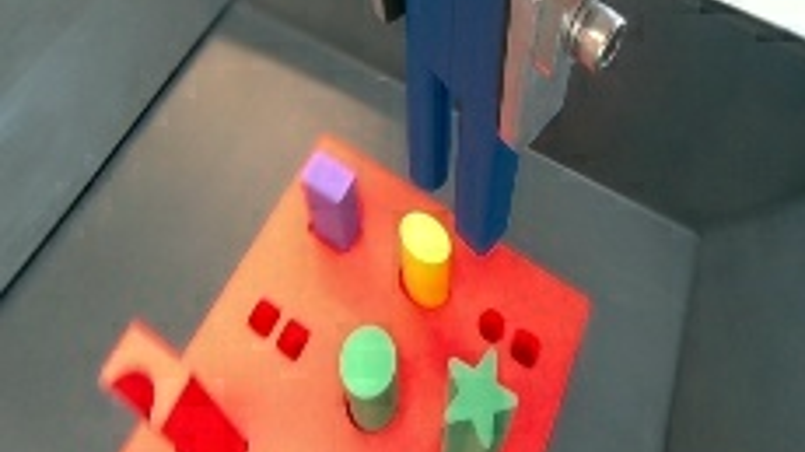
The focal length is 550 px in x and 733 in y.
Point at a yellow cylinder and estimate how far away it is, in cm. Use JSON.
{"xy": [425, 240], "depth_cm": 34.8}
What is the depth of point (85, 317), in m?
0.423
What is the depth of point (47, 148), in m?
0.456
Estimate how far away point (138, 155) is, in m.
0.492
